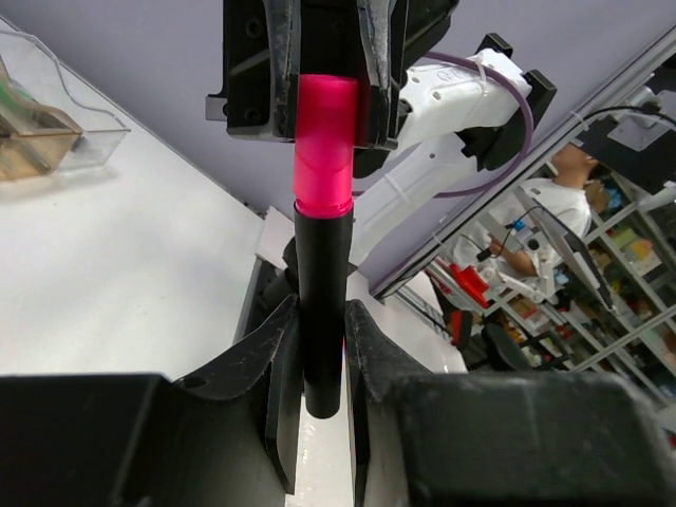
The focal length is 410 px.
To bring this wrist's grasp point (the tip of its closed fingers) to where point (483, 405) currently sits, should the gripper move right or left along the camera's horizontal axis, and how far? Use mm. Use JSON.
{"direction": "right", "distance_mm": 17}

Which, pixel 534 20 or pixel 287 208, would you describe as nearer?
pixel 534 20

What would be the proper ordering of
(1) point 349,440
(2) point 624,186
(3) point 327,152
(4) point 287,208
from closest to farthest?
(1) point 349,440 < (3) point 327,152 < (4) point 287,208 < (2) point 624,186

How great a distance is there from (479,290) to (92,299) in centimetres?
136.3

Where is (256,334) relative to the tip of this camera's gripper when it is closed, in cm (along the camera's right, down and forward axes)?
(-1.6, 0.3, -4.5)

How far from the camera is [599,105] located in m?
0.72

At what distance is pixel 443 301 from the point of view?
1.39m

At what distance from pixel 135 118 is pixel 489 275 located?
1.26 metres

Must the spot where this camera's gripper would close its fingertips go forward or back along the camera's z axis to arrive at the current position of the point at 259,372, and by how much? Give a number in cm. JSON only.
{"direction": "back", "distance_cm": 6.9}

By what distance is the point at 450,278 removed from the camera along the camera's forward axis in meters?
1.49

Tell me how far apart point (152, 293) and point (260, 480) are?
17.24 inches

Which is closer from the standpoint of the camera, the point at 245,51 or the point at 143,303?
the point at 245,51

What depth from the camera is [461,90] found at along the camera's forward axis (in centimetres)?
36.2

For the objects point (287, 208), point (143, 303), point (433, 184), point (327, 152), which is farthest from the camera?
point (287, 208)

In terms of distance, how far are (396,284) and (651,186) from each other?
48.5cm

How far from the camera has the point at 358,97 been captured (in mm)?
97

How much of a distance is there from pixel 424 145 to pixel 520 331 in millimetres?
4251

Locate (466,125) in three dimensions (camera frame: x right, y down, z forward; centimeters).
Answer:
(12.5, -13.4, 41.2)

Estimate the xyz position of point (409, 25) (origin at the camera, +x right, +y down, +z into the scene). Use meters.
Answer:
(0.042, -0.143, 0.250)

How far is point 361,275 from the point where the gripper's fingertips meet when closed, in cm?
77.7

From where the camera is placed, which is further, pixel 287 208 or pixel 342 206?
pixel 287 208

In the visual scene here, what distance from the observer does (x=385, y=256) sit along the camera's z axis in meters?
0.89

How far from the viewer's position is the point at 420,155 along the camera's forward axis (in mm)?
485

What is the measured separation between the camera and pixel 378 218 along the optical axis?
0.50 meters

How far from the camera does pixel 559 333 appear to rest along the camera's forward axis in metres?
4.29

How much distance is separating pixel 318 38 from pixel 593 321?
5.05 m

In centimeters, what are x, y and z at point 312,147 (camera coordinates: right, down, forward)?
(-0.7, -2.7, 9.8)
